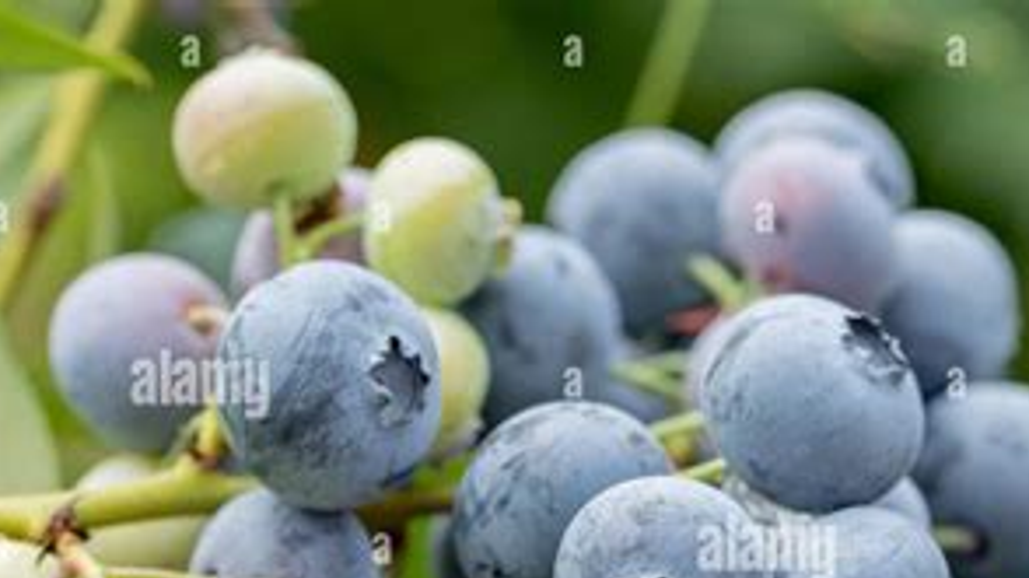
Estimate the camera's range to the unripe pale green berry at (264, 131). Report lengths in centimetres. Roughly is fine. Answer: around 27 centimetres
